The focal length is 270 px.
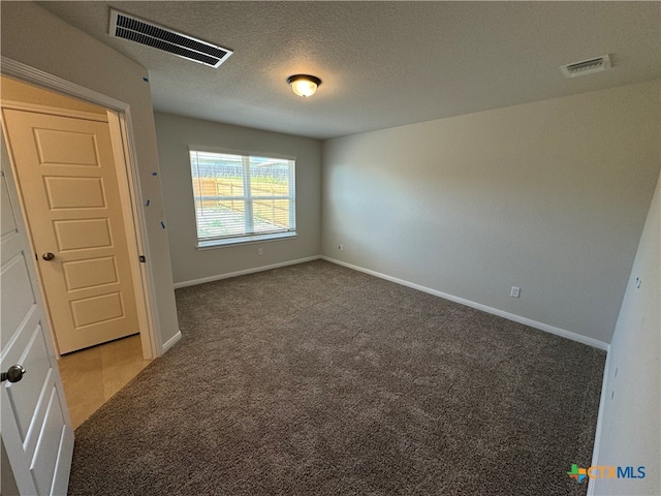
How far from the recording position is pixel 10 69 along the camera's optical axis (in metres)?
1.25

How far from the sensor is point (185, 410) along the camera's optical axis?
182cm

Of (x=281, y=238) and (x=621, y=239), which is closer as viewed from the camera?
(x=621, y=239)

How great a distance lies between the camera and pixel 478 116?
10.3 feet

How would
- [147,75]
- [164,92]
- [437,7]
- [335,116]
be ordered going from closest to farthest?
1. [437,7]
2. [147,75]
3. [164,92]
4. [335,116]

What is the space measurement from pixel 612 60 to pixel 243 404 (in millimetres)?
3479

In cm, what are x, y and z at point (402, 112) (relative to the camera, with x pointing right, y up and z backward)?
(86, 163, -320)

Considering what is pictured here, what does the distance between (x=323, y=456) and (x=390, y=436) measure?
44 cm

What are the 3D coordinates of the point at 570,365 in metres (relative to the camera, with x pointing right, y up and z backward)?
(2.12, -1.04, -2.36)

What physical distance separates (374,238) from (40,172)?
3.97m

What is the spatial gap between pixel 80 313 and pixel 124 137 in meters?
1.67

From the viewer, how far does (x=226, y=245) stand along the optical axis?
14.2 ft

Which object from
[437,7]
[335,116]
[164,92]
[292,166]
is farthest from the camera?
[292,166]

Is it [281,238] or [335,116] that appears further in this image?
[281,238]

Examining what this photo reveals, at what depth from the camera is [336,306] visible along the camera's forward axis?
347cm

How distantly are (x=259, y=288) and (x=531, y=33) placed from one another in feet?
12.4

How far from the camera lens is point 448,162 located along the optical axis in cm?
349

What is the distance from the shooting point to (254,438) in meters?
1.63

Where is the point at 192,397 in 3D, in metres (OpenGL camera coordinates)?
(-1.00, -1.08, -1.93)

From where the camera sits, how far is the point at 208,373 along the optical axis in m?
2.18

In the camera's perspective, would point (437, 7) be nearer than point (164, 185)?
Yes

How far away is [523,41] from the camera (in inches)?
63.4

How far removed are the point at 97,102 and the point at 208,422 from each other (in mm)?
2173
